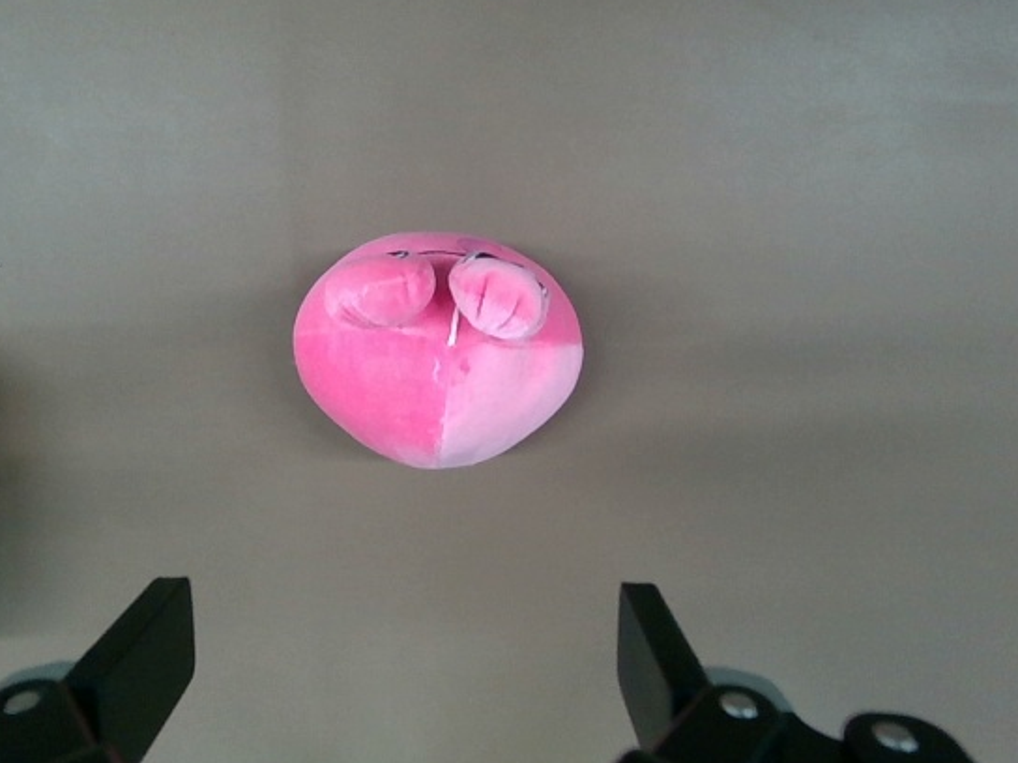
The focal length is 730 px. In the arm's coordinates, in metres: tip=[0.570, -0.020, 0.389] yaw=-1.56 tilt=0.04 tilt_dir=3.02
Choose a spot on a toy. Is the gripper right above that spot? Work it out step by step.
Toy: at (438, 343)
Going straight down, the gripper lands at: (439, 377)
Offset right in the picture ≈ -0.001 m
Offset up in the picture ≈ 0.020 m
Picture right, in the arm's axes = (cos(yaw), sin(yaw)) = (cos(-1.56), sin(-1.56)) = (0.011, -1.000)
Picture up, in the arm's axes = (-sin(yaw), cos(yaw)) = (1.000, 0.011)
Move = offset right × picture right + offset up × picture up = -0.001 × (0.011, -1.000) + 0.020 × (1.000, 0.011) = (0.020, 0.001) m
Target = tip + move = (0.570, -0.020) + (0.020, 0.001) = (0.590, -0.019) m
Distance to move = √(0.020² + 0.001²) = 0.02002 m
Lined up (within 0.02 m)? 0.02002 ≥ 0.02, so no
